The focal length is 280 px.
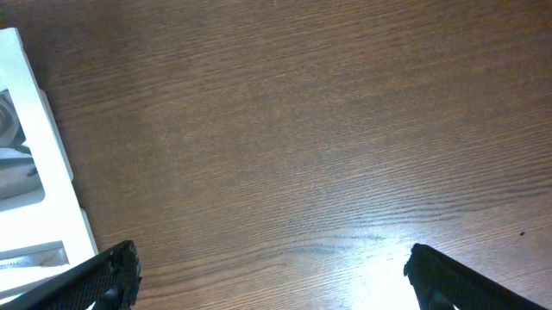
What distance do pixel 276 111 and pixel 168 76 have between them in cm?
10.0

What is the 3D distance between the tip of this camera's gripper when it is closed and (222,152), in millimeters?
168

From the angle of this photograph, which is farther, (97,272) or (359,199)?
(359,199)

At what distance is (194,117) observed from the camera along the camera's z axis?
0.820 ft

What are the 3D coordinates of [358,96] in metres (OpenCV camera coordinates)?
(0.077, -0.052, 0.253)

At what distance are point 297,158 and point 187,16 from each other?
158 mm

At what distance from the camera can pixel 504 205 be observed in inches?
10.42

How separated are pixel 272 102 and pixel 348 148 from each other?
81 millimetres

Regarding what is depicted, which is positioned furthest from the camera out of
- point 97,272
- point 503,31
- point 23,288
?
point 503,31

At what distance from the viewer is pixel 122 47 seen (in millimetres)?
244

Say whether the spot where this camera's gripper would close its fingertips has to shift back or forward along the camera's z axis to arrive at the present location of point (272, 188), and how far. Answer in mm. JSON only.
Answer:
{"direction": "forward", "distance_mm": 162}

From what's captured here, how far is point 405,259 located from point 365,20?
226 millimetres

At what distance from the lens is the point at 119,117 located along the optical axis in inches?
9.76

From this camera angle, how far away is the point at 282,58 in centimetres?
24.9

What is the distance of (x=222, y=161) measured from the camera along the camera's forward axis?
25.4 cm

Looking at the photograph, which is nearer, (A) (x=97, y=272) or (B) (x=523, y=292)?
(A) (x=97, y=272)

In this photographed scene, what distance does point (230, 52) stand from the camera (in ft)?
0.810

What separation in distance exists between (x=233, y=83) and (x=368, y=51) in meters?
0.125

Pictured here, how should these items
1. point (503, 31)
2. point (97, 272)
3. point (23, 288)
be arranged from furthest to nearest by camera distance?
point (503, 31)
point (23, 288)
point (97, 272)

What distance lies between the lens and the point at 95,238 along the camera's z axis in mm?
256

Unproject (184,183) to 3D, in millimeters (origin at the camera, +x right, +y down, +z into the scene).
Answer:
(-81, 27, 254)

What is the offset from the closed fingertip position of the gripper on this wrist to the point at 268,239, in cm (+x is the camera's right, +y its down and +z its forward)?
(-0.4, 4.5, 16.5)

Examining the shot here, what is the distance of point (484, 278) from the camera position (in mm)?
68

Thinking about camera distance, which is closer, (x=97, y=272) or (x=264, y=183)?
(x=97, y=272)

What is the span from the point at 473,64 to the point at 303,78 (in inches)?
6.22

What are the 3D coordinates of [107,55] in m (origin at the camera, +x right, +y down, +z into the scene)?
(-0.146, -0.087, 0.244)

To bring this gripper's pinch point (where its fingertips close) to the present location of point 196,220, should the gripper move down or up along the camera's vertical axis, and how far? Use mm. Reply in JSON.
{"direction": "down", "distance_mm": 26}
